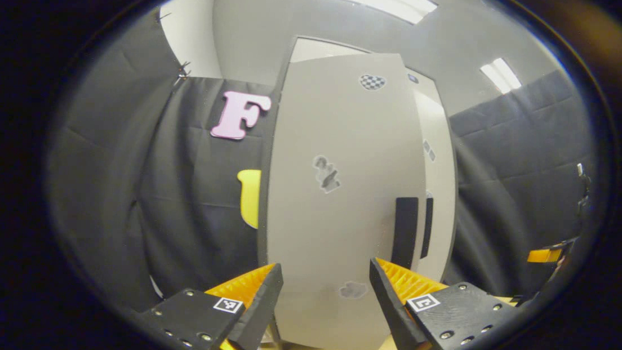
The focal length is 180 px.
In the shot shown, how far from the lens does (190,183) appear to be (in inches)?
28.80

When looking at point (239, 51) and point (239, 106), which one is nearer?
point (239, 106)

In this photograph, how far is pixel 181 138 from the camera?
0.733 metres

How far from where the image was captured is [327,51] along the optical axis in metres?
0.386

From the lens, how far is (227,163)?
848mm

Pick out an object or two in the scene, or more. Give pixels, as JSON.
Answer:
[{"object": "black handle strip", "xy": [404, 233]}]

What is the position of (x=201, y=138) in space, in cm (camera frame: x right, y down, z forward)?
(-56.6, -20.8, 79.4)

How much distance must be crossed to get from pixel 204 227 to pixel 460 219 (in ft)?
4.501

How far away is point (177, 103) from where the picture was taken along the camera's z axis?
2.398ft

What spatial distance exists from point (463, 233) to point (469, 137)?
72.3cm

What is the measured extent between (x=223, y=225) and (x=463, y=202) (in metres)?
1.328

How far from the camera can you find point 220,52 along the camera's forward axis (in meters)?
1.490

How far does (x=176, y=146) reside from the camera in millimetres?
714

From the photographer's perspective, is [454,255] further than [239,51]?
No

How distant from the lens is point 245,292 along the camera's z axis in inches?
3.32

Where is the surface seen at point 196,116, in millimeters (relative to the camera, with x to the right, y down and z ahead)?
(-623, -356, 788)

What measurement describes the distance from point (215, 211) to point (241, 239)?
0.199 m

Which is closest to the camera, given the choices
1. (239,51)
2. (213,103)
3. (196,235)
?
(196,235)
